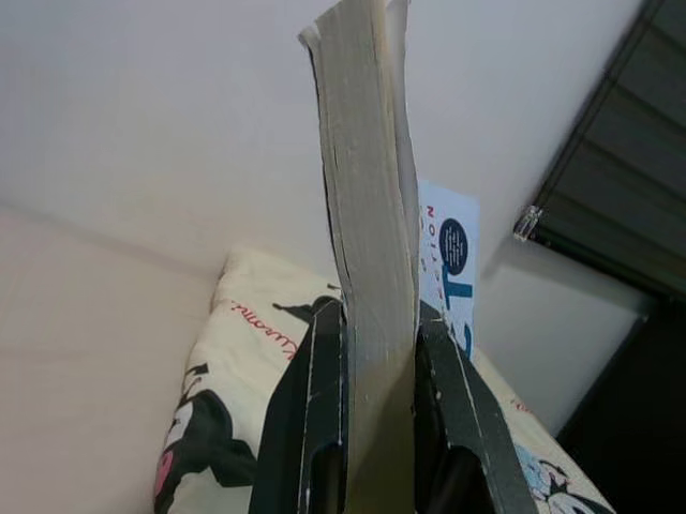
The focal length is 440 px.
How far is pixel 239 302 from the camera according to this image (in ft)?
2.334

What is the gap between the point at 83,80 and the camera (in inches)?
31.78

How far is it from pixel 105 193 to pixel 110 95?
7.21 inches

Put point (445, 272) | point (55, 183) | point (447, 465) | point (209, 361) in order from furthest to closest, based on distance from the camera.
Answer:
point (55, 183) → point (209, 361) → point (445, 272) → point (447, 465)

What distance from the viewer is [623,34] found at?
90.1cm

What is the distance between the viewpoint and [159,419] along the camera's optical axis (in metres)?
0.481

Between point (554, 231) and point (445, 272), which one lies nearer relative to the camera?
point (445, 272)

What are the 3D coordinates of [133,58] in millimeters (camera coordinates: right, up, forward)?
(-402, 365, 809)

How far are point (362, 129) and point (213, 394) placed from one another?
0.459 meters

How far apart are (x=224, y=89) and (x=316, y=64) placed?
2.645 feet

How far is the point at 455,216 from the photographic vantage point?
0.226 m

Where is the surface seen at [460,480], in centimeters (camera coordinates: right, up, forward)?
(1.7, -3.5, 6.5)

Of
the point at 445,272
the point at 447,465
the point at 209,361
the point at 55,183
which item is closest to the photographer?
the point at 447,465

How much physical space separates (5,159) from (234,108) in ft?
1.420

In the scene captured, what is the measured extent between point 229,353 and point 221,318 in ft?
0.347

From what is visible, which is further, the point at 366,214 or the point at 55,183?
the point at 55,183

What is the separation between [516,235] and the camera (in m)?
1.004

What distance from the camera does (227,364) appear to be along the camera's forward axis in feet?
1.735

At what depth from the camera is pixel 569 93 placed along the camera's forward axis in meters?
0.924

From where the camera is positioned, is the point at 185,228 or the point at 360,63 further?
the point at 185,228

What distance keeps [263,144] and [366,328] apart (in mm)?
804

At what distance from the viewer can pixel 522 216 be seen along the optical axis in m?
1.000

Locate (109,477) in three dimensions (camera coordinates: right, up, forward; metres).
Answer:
(-0.219, -0.208, 0.395)
